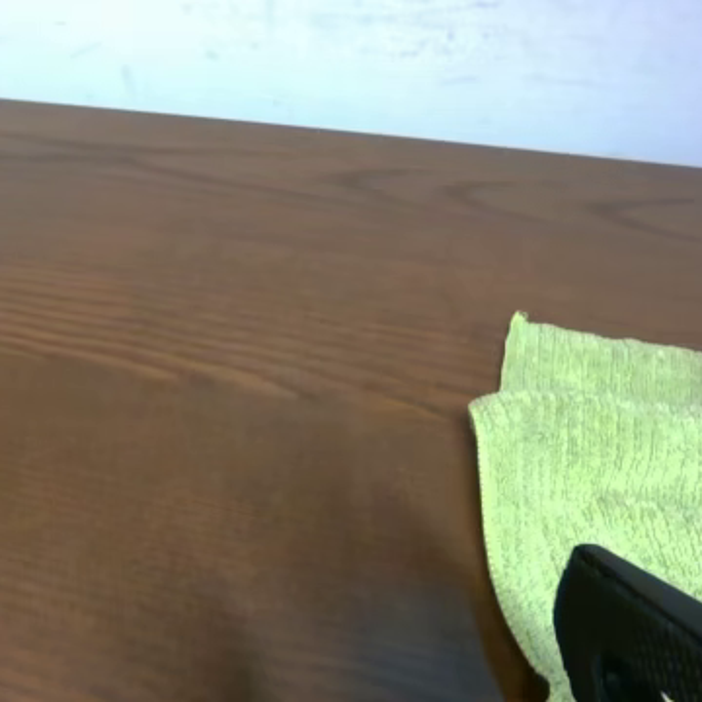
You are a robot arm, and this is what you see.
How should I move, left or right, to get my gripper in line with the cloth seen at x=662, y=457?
right
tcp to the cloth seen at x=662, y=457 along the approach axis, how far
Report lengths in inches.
about 6.8in
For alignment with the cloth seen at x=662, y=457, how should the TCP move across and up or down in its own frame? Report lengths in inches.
7.4in right, then 4.0in down
